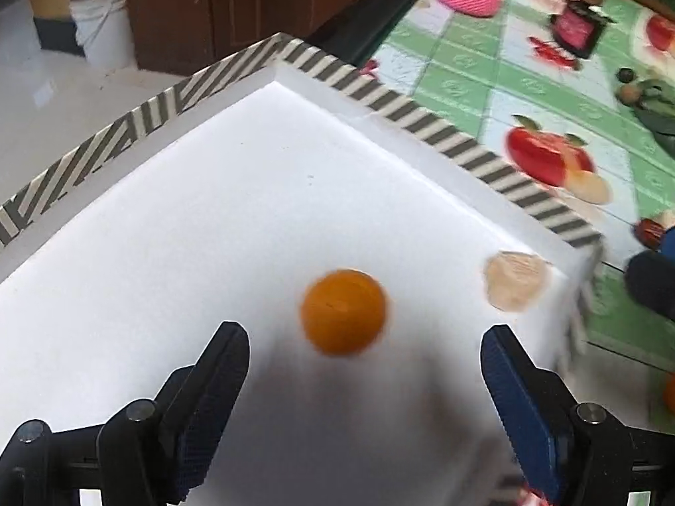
Between the white tray at (352, 479) and the orange at (344, 309), the distance is 67 mm.
The physical width of the orange at (344, 309) comes out to 34 mm.
The image puts the orange at (344, 309) at a depth of 153 mm.
